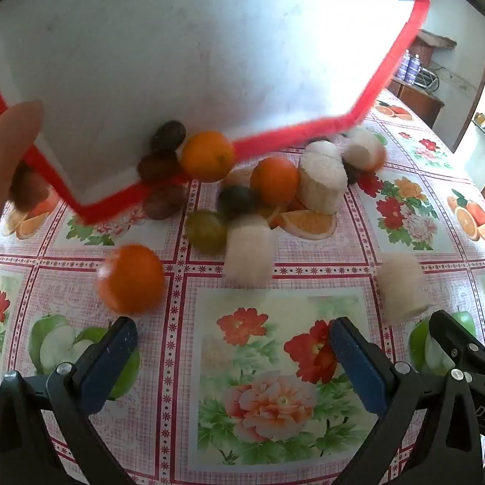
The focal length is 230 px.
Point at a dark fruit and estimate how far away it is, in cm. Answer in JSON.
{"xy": [237, 201], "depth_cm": 12.8}
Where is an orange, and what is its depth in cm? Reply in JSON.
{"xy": [131, 283], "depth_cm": 9.4}
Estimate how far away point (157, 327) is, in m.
0.111
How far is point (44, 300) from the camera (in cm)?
11.5
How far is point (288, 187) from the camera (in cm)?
13.3
